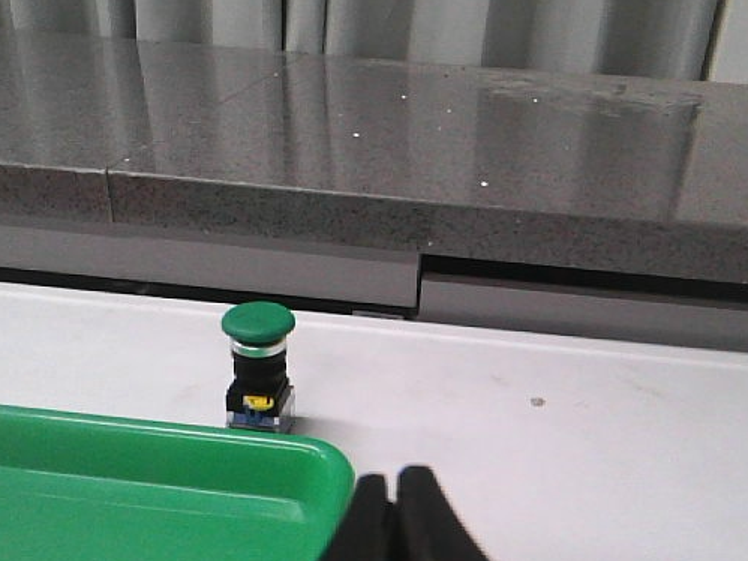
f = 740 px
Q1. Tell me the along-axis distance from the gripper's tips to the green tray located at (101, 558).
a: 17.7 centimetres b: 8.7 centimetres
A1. a

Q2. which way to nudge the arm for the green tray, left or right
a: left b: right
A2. a

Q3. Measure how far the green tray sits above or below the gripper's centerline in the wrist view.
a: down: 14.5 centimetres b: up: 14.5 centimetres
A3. a

